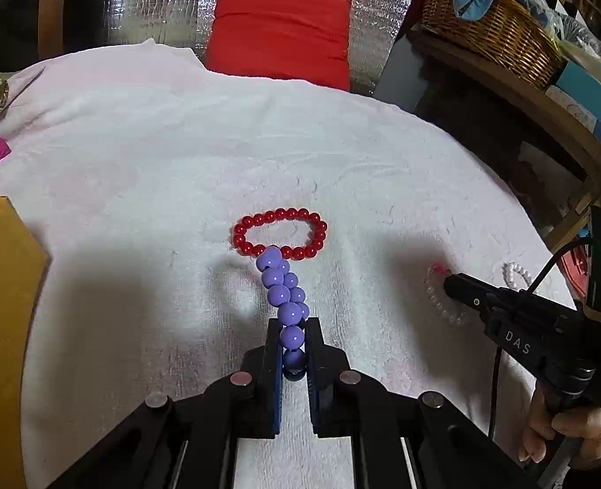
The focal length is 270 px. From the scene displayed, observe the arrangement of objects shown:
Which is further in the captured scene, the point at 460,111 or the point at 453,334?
the point at 460,111

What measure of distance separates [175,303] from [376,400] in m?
0.129

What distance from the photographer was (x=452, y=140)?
0.562 meters

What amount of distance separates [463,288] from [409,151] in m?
0.277

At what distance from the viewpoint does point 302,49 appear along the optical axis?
586 millimetres

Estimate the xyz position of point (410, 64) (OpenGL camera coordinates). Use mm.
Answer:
(429, 695, -813)

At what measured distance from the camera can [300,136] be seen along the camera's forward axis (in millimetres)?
318

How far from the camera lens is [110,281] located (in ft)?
0.474

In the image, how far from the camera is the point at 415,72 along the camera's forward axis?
841 mm

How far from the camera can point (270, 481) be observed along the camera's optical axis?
9.7 centimetres

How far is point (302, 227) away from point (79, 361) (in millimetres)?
185

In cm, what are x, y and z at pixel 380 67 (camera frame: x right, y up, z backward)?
(29.7, 64.4, -80.2)

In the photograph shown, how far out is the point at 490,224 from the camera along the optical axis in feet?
1.077

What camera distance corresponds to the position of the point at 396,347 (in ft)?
0.539

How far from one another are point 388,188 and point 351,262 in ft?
0.428

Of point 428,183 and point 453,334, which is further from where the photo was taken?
point 428,183

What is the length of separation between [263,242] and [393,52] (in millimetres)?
988

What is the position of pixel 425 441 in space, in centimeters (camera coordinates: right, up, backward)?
(3.3, -4.9, -5.0)

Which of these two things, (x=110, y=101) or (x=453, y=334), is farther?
(x=110, y=101)

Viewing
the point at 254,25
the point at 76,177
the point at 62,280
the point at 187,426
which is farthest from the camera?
the point at 254,25

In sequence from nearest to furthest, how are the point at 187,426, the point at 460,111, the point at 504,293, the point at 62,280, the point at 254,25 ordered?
the point at 187,426 < the point at 62,280 < the point at 504,293 < the point at 254,25 < the point at 460,111

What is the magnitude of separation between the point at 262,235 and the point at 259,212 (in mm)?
25

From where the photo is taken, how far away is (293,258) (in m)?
0.191
